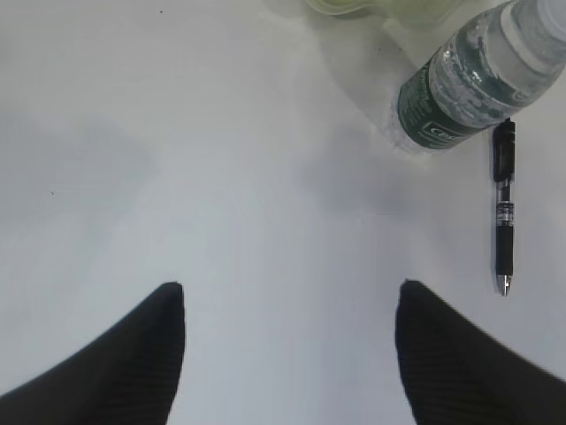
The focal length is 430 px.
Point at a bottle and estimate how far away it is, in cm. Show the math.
Location: (504, 59)
Endpoints: (459, 31), (510, 115)
Size in the image = sqrt((510 - 459)**2 + (115 - 31)**2) = 98 px
Real size ~ 5.6 cm
Depth = focal length * real size / size in the image = 430 * 5.6 / 98 = 24.6 cm
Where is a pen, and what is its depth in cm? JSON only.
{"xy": [504, 133], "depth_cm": 35.4}
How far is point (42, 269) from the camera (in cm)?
30.8
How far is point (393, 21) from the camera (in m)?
0.365
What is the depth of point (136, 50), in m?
0.338
